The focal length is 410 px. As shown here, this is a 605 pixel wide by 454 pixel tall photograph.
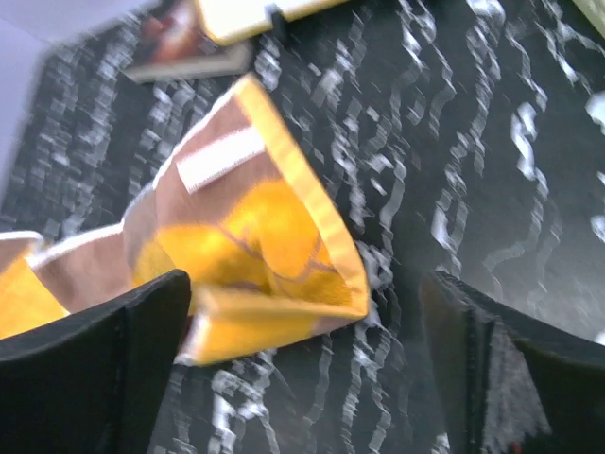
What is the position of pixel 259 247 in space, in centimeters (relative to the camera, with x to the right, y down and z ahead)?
(-2.6, 1.2, 25.0)

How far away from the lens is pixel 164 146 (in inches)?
19.86

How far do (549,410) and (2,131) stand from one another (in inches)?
36.21

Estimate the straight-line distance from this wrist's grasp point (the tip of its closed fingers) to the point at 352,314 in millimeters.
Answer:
108

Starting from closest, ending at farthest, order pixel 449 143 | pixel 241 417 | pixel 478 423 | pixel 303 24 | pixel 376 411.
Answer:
1. pixel 478 423
2. pixel 376 411
3. pixel 449 143
4. pixel 241 417
5. pixel 303 24

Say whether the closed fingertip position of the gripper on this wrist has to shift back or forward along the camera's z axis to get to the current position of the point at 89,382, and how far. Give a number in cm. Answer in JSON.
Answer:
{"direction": "back", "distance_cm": 6.3}

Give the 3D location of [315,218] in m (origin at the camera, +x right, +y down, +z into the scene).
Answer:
(0.008, -0.005, 0.243)

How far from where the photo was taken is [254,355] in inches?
13.78

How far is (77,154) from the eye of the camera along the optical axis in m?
0.62

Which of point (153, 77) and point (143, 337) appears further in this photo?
point (153, 77)

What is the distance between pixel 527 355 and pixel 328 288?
178 mm

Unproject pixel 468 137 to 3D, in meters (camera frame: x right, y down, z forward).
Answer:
(0.123, -0.066, 0.298)

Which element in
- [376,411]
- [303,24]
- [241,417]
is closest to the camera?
[376,411]

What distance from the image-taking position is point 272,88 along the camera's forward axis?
1.406 ft

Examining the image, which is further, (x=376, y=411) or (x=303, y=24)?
(x=303, y=24)

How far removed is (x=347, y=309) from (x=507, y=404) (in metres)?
0.17

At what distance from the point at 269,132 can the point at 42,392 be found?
197 mm

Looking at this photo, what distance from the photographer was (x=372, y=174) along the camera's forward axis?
335 mm

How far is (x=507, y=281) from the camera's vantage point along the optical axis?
0.845 ft

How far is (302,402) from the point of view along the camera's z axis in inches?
12.41

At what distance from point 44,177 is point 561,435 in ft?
2.44

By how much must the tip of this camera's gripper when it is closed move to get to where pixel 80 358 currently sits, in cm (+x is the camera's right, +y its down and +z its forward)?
(-4.5, 0.8, -6.6)

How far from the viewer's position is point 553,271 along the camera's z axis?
24.4cm

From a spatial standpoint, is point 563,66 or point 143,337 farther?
point 563,66

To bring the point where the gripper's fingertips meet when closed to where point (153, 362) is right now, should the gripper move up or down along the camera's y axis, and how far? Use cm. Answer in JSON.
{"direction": "down", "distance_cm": 2.0}

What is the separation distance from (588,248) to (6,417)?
28.0 cm

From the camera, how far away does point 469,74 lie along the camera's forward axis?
311mm
